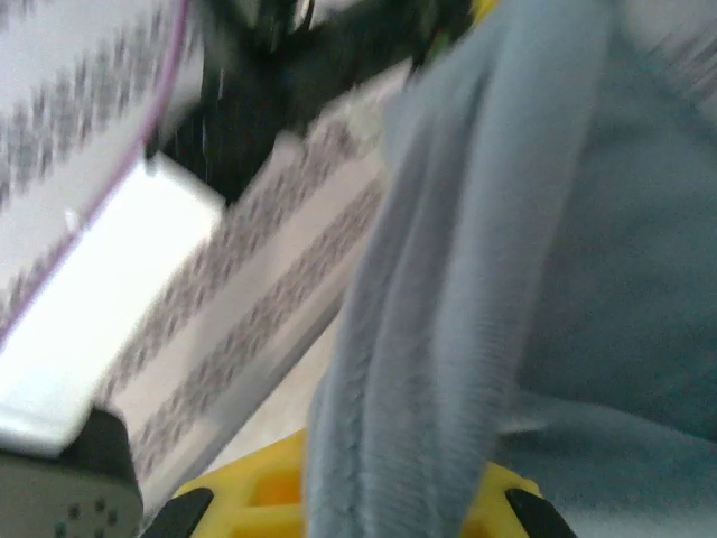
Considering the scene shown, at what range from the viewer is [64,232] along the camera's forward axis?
1.486ft

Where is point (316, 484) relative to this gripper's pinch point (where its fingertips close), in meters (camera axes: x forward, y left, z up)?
(-0.022, 0.007, 0.001)

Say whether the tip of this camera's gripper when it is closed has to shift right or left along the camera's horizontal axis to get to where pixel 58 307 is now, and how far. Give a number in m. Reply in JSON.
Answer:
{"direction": "left", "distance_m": 0.167}

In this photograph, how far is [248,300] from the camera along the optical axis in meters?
0.727

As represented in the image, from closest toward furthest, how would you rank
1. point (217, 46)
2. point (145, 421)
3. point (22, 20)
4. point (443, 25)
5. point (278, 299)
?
point (217, 46), point (443, 25), point (22, 20), point (145, 421), point (278, 299)

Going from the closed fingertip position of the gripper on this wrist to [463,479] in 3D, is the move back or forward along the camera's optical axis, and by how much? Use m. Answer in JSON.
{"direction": "back", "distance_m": 0.023}

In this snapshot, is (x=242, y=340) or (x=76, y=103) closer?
(x=76, y=103)

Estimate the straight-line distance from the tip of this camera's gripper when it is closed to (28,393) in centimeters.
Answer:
23.9

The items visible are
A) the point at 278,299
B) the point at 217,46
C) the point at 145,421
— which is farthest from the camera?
the point at 278,299

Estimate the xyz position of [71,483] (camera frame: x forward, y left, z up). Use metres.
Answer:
(0.252, 0.167, -0.121)

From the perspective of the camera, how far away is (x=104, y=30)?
0.439 metres

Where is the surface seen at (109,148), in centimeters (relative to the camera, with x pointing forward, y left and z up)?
(45.9, 26.2, 13.2)

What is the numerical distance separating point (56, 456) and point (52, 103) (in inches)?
13.55

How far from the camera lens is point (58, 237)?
45.1 cm

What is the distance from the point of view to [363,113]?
774mm

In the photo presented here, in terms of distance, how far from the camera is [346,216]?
0.813m

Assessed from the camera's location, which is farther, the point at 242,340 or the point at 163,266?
the point at 242,340

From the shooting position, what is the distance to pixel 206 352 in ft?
2.302

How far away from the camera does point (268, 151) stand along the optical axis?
27.9 centimetres

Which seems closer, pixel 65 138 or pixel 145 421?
pixel 65 138

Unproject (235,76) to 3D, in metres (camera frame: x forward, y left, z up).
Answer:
(0.254, 0.071, 0.114)

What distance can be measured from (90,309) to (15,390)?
0.185ft

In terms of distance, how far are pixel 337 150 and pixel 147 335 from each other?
0.430m

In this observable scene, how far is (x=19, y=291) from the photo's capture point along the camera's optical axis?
442 mm

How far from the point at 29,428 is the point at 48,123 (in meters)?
0.318

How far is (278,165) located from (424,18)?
0.470 metres

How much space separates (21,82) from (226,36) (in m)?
0.291
